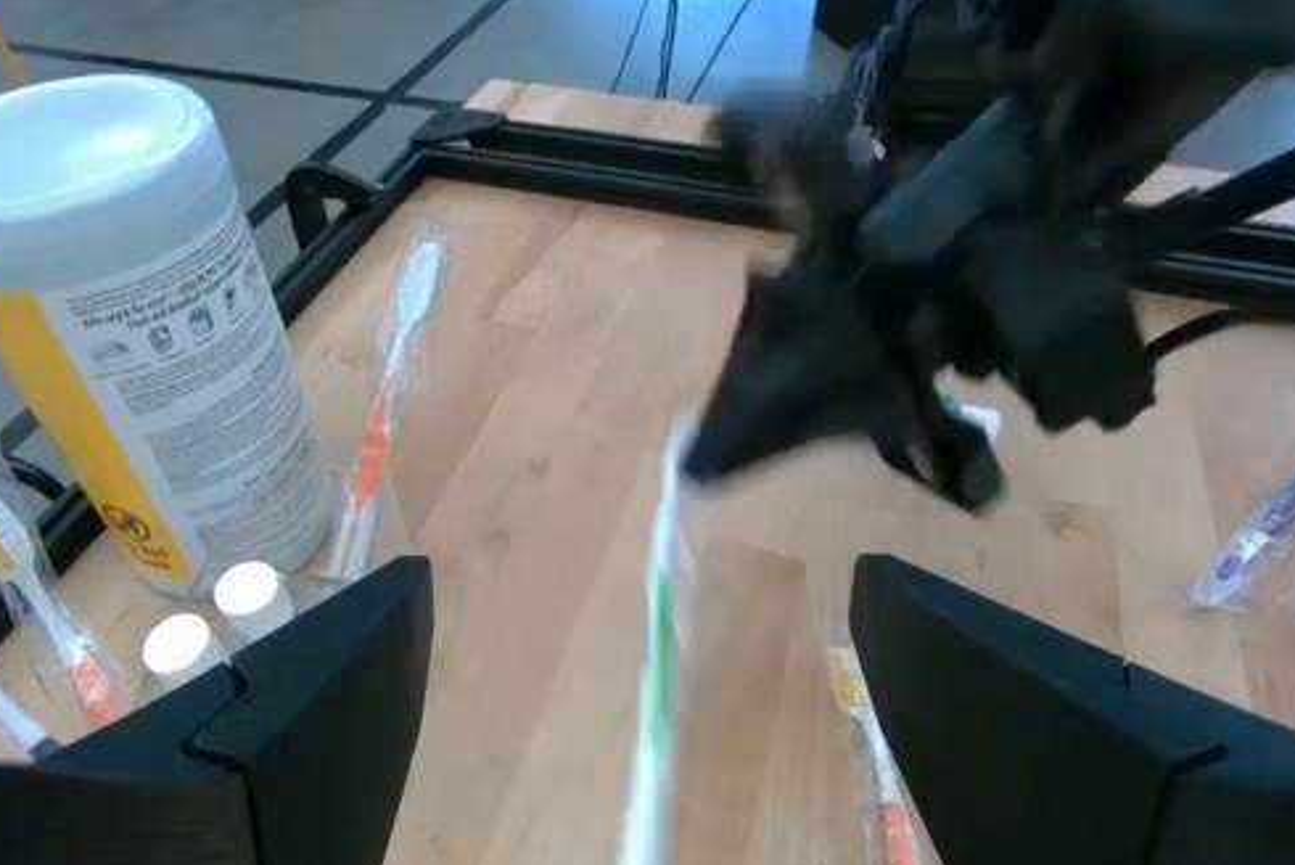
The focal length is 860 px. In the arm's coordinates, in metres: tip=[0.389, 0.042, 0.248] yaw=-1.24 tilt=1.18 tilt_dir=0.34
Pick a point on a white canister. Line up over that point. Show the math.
White canister: at (117, 294)
Spot straight below the gripper: below the picture
Gap right in the picture ≈ -0.162 m
Gap up in the picture ≈ 0.176 m
Picture right, in the arm's axes = (cos(yaw), sin(yaw)) = (cos(-1.24), sin(-1.24)) = (0.325, -0.946)
Picture up, in the arm's axes = (-sin(yaw), cos(yaw)) = (0.946, 0.325)
Move = gap right × picture right + gap up × picture up = -0.162 × (0.325, -0.946) + 0.176 × (0.946, 0.325) = (0.114, 0.210) m
Goal = tip + move = (0.389, 0.042) + (0.114, 0.210) = (0.503, 0.252) m
Length of the move = √(0.114² + 0.210²) = 0.239 m
Lined up to begin with (within 0.02 m)? 0.239 ≥ 0.02, so no
